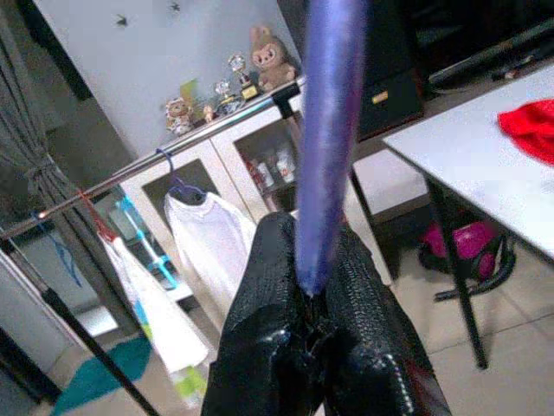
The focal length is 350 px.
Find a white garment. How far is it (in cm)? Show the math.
Location: (164, 321)
Endpoints: (117, 238), (190, 366)
Size in pixels = √((190 - 117)² + (366 - 238)²) = 147 px
Real size ≈ 29.0 cm
Distance from the camera = focal length · real size / size in pixels = 350 · 29.0 / 147 = 69.0 cm
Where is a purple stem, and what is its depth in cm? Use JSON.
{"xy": [338, 21], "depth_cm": 6.6}
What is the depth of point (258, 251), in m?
0.079
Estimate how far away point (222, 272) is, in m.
0.799
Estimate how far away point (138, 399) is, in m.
0.903
